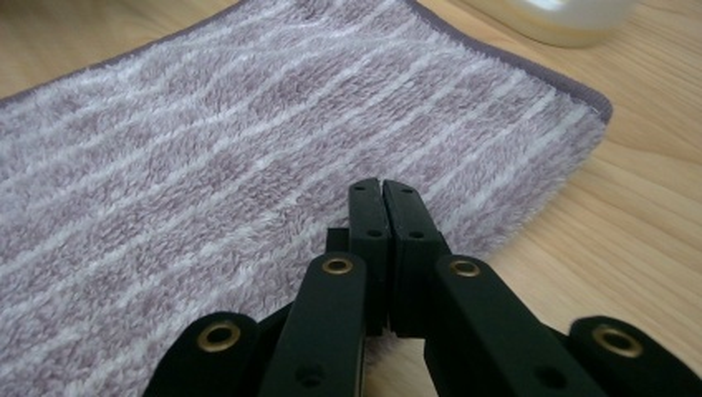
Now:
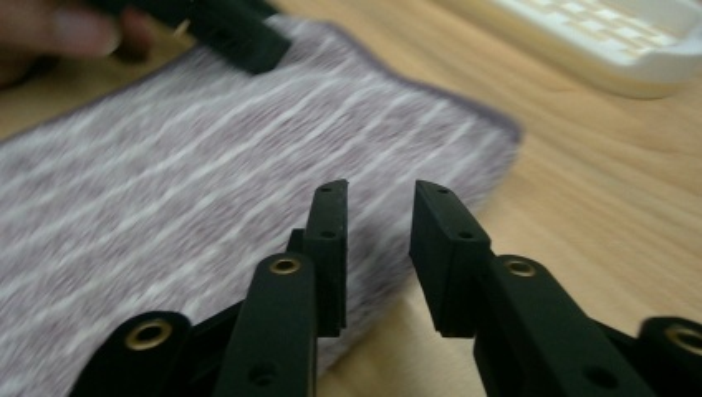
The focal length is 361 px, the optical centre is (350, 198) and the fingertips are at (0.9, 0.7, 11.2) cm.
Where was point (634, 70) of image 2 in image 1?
[559, 15]
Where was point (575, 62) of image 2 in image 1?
[502, 9]
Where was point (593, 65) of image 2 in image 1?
[520, 11]
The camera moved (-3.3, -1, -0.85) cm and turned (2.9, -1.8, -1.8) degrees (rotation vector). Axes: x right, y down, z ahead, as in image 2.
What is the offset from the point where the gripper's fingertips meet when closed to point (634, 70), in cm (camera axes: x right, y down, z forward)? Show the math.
In image 1: (559, 15)
Lens distortion: small
With the camera's turn undone = (559, 15) rotated by (-2.9, 1.8, 1.8) degrees = (575, 41)
Parallax in x = 575 - 634 = -59 px
Pixels from centre = 575 - 350 = 225 px
Depth = (focal length * move right - pixels from centre * move ahead) / parallax = (361 * (-3.3) - 225 * (-0.85)) / (-59) = (-1191.3 - (-191.25)) / (-59) = -1000.05 / (-59) = 16.9 cm
Right of the camera: about 13.5 cm
Down from the camera: about -6.1 cm
Offset = (right, down, depth) - fingertips = (13.5, -6.1, 16.9) - (0.9, 0.7, 11.2) = (12.6, -6.8, 5.7) cm
If I closed now, would that point be between the fingertips? no
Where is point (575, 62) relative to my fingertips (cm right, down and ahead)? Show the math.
In image 1: (502, 9)
Lens distortion: small
With the camera's turn undone = (502, 9) rotated by (-2.9, 1.8, 1.8) degrees = (517, 34)
Parallax in x = 517 - 575 = -58 px
Pixels from centre = 517 - 350 = 167 px
Depth = (focal length * move right - pixels from centre * move ahead) / parallax = (361 * (-3.3) - 167 * (-0.85)) / (-58) = (-1191.3 - (-141.95)) / (-58) = -1049.35 / (-58) = 18.1 cm
Right of the camera = (x - centre x) * depth / focal length = (575 - 350) * 18.1 / 361 = 11.3 cm
Down from the camera = (y - centre y) * depth / focal length = (62 - 198) * 18.1 / 361 = -6.8 cm
Offset = (right, down, depth) - fingertips = (11.3, -6.8, 18.1) - (0.9, 0.7, 11.2) = (10.4, -7.5, 6.9) cm
If I closed now, would that point be between the fingertips? no
